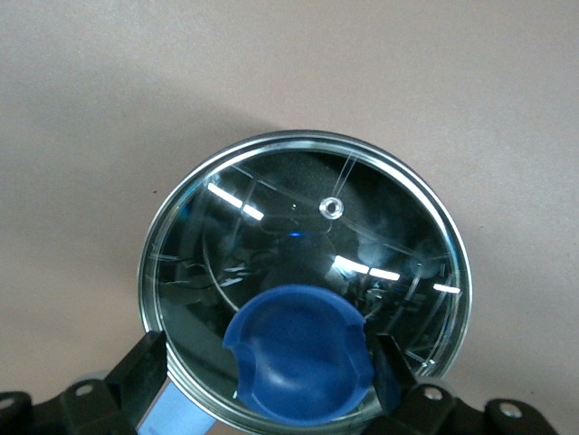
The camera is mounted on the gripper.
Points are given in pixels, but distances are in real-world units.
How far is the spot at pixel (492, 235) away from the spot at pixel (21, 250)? approximately 0.358 metres
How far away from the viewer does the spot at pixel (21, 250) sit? approximately 0.271 metres
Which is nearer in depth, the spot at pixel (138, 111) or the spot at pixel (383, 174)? the spot at pixel (383, 174)
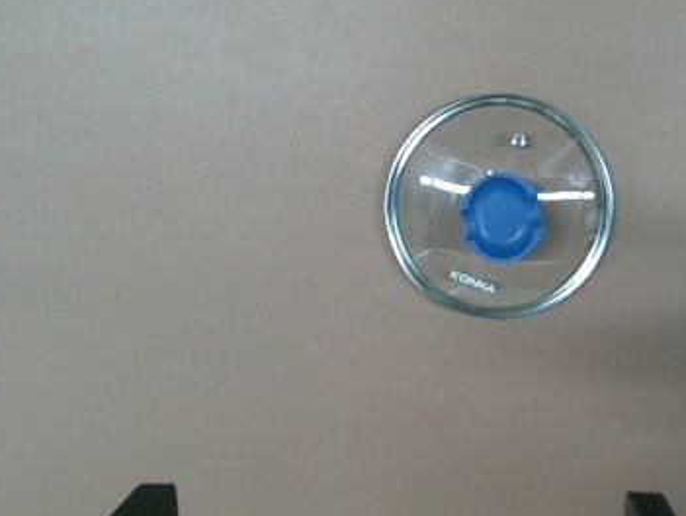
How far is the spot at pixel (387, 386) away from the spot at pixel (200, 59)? approximately 0.288 metres
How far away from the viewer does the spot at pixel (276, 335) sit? approximately 0.611 metres
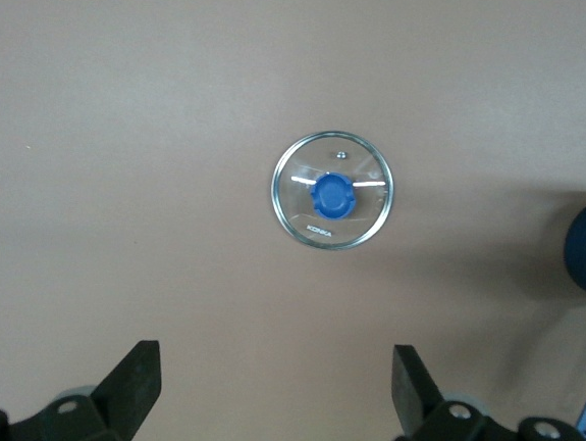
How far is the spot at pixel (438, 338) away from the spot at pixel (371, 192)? approximately 0.249 metres
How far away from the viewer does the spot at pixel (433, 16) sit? approximately 0.520 metres
